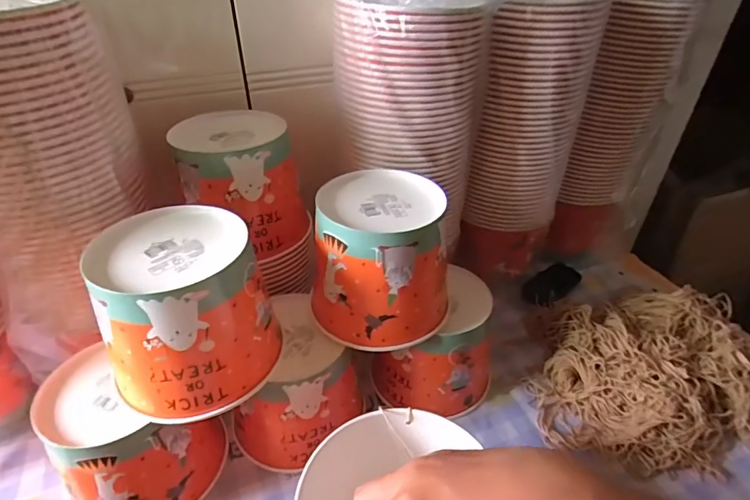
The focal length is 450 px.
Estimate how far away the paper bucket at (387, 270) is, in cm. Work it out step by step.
Edges: (380, 168), (380, 351)
Actual size ≈ 19.6 cm
Size in the image = 351 - 168 = 183 px
Depth = focal length * actual size / size in the image = 450 * 19.6 / 183 = 48.2 cm
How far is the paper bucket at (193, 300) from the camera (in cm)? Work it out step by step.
Edges: (150, 210), (216, 414)
Actual size ≈ 19.8 cm
Size in the image = sqrt((216 - 150)^2 + (414 - 210)^2) = 214 px
Depth = focal length * actual size / size in the image = 450 * 19.8 / 214 = 41.6 cm
